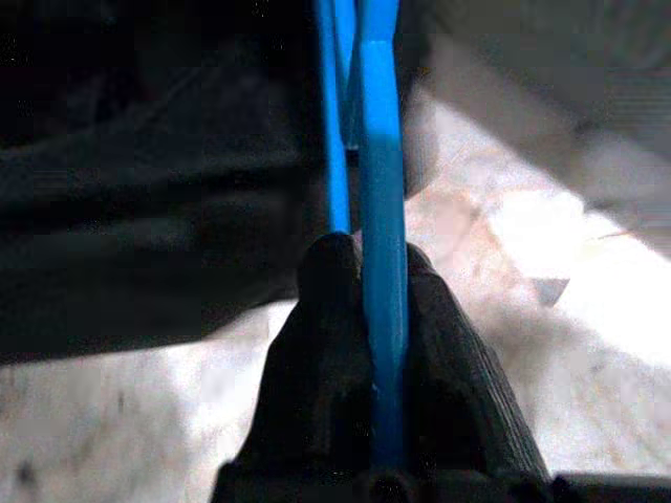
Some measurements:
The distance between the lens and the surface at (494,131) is 790mm.
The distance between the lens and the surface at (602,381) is 591mm.
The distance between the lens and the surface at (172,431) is 789mm.
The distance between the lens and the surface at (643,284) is 619mm.
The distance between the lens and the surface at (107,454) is 828mm.
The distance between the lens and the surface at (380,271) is 67mm.
